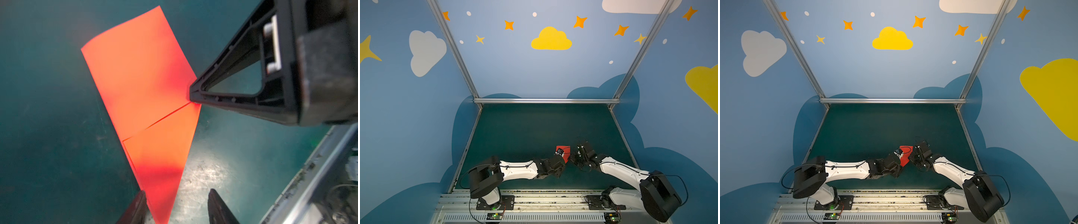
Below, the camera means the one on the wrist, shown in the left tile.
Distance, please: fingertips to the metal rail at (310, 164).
21.4 cm

